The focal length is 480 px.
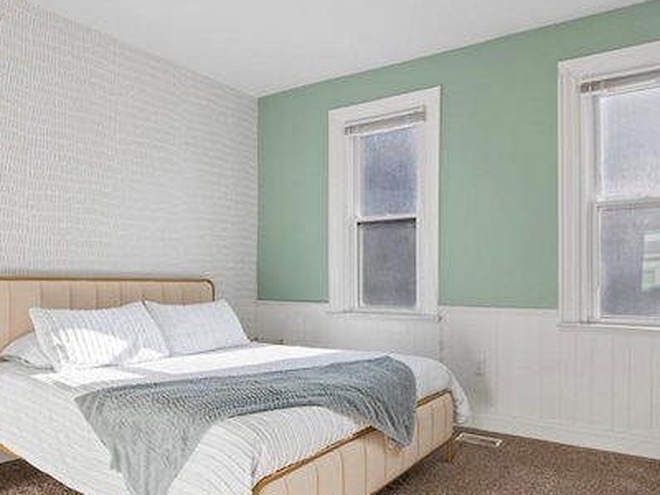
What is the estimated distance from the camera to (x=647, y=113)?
284 cm

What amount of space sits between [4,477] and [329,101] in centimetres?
337

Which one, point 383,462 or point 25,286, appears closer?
point 383,462

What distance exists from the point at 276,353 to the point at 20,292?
4.84 feet

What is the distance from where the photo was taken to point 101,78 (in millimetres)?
3590

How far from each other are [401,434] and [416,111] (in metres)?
2.51

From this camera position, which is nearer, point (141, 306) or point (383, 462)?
point (383, 462)

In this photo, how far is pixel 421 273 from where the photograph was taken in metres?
3.63

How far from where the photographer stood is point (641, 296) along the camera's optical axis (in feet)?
9.15

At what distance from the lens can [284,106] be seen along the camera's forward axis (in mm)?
4506

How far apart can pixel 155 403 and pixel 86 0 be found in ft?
8.56

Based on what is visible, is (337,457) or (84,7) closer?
(337,457)

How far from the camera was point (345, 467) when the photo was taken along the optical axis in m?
1.85

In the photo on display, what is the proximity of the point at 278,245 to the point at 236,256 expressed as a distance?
38 cm

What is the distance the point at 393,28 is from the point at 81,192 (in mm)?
2350

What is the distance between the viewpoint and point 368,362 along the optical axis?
2461 mm

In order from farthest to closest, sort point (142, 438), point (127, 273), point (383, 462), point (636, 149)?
point (127, 273), point (636, 149), point (383, 462), point (142, 438)

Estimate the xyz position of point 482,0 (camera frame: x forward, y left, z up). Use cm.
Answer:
(293, -93, 149)

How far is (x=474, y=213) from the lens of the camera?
3372 mm

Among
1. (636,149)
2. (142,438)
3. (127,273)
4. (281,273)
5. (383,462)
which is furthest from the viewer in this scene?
(281,273)

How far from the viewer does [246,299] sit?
14.8 feet

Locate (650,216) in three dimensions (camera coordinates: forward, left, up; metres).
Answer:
(2.79, -1.99, 0.19)

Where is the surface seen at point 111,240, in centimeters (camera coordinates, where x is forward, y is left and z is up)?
(358, 150, 4)
